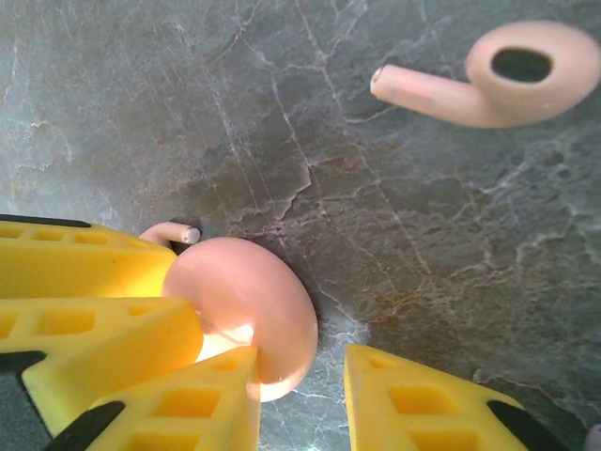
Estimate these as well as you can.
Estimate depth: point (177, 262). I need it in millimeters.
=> Approx. 109 mm
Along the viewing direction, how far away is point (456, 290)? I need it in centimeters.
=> Approx. 7.5 cm
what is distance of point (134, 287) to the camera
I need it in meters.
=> Approx. 0.118 m
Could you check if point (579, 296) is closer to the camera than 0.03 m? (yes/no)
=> No
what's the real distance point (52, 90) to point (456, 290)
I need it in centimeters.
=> Approx. 18.2 cm
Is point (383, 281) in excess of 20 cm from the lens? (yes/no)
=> No
